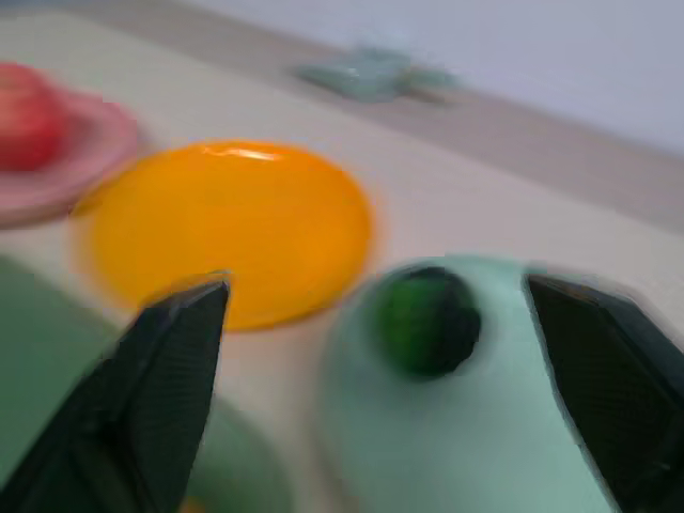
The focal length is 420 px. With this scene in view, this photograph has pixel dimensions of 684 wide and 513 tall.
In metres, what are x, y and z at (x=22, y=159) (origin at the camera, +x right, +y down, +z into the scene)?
(-0.240, -0.073, 0.318)

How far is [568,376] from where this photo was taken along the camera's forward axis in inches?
3.27

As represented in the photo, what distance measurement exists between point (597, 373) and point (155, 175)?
0.336m

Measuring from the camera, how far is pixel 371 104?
49.9 cm

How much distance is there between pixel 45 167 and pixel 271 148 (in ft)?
0.593

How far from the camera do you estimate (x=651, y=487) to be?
2.44 inches

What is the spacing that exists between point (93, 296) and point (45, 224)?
85 mm

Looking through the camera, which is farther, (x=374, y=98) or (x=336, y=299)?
(x=374, y=98)

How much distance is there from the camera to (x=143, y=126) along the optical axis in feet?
1.324

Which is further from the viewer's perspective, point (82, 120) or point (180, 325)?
point (82, 120)

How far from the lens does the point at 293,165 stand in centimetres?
36.0

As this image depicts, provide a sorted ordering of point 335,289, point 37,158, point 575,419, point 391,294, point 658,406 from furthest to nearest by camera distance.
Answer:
point 37,158 > point 335,289 > point 391,294 > point 575,419 > point 658,406

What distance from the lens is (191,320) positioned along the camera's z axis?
75 mm

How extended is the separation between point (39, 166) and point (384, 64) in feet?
1.363

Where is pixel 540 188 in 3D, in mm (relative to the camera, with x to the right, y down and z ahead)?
(195, -64, 405)

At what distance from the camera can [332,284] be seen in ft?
0.879

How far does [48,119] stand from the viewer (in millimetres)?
323

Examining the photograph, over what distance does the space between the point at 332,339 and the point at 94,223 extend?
0.186 m

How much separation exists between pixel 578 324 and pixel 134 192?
319 millimetres

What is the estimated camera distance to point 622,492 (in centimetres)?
6.8

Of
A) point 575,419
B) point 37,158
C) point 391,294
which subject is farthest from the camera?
point 37,158

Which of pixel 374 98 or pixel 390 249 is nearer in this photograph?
pixel 390 249

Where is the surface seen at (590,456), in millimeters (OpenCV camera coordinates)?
(47, 38, 78)
